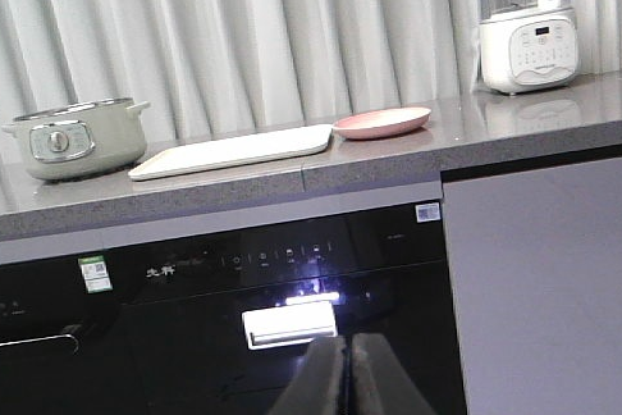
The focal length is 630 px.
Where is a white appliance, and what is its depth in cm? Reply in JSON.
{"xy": [530, 54], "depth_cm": 141.1}
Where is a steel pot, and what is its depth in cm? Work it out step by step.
Position in the image: (81, 140)
Edges: (20, 151), (141, 128)
Size in the image = √((141 − 20)² + (151 − 128)²) = 123 px
Actual size ≈ 25.0 cm
Distance = focal length × actual size ÷ size in the image = 630 × 25.0 ÷ 123 = 128.0 cm
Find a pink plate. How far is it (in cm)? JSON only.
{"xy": [373, 124], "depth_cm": 125.8}
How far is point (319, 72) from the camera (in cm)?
168.3
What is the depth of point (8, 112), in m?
1.71
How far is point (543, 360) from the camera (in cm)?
117.0
